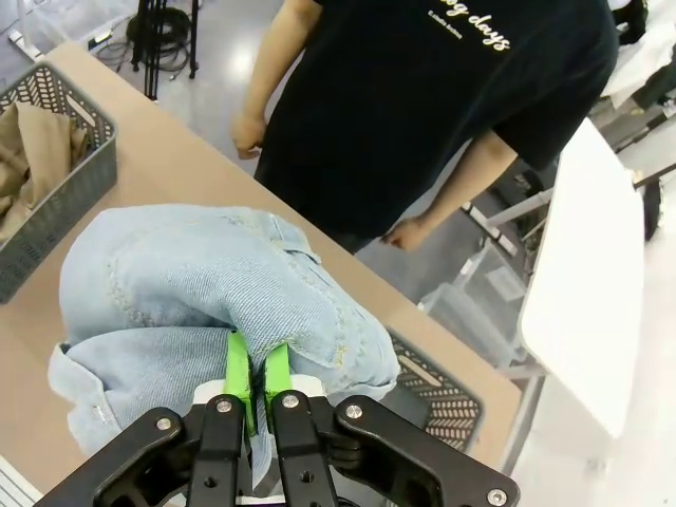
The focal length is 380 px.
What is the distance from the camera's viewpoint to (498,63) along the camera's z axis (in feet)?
1.195

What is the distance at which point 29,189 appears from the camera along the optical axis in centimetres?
41.0

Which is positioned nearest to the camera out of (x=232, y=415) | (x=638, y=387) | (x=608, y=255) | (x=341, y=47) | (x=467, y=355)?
(x=232, y=415)

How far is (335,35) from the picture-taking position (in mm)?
453

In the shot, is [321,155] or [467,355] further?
[467,355]

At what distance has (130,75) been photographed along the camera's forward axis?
1.478 metres

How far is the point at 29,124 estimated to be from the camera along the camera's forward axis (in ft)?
1.233

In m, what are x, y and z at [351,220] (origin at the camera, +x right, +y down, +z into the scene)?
(0.025, -0.074, 0.698)

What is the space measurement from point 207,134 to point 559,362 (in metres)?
1.543

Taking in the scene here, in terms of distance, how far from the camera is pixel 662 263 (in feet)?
4.962

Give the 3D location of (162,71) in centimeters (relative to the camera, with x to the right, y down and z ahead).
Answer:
(-83.8, -90.4, 154.5)

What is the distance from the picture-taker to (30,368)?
0.389 meters

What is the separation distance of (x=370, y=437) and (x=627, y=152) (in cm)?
282.9

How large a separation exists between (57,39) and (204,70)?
0.827 m

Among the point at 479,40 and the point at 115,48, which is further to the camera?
the point at 115,48

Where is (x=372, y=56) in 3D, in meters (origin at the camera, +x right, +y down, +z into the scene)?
(0.044, -0.257, 0.435)

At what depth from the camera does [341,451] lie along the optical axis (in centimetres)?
9.8

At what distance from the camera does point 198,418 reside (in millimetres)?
95

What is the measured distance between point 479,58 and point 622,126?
3014mm

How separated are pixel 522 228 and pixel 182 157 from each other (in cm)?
212.9

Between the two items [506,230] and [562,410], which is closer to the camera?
[562,410]

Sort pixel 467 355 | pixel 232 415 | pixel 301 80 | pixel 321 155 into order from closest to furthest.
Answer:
pixel 232 415
pixel 301 80
pixel 321 155
pixel 467 355

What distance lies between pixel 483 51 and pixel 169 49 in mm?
1796
